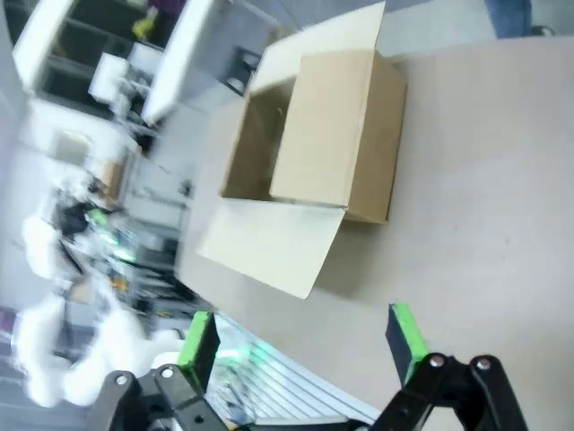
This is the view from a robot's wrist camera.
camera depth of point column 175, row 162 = 143.8 in
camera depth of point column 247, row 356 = 35.2 in
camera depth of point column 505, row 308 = 12.7 in
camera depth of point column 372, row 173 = 17.5 in
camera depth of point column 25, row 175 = 148.1 in
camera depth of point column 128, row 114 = 158.7 in
